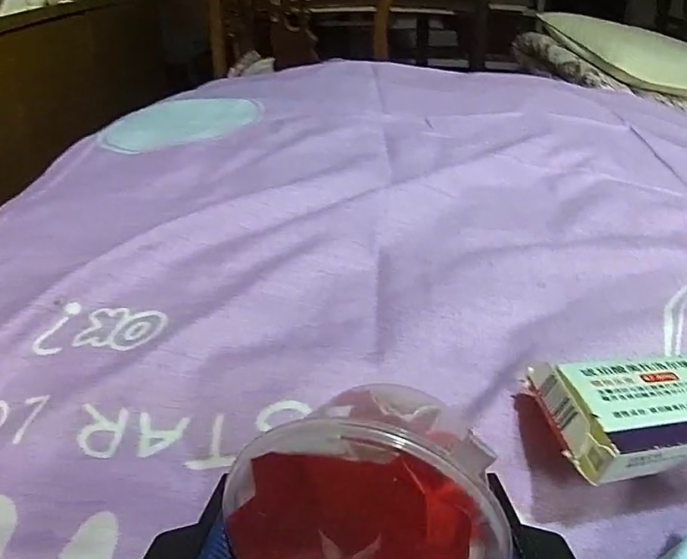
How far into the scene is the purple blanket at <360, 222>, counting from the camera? Estimated at 26.4 cm.
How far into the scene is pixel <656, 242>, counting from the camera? Estimated at 25.0 cm.
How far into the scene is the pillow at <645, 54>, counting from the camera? Estimated at 107.7 cm.
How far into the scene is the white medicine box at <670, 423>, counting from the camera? Estimated at 11.9 cm.
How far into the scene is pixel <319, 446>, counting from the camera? Estimated at 8.0 cm.
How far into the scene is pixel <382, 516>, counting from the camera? Estimated at 7.8 cm.
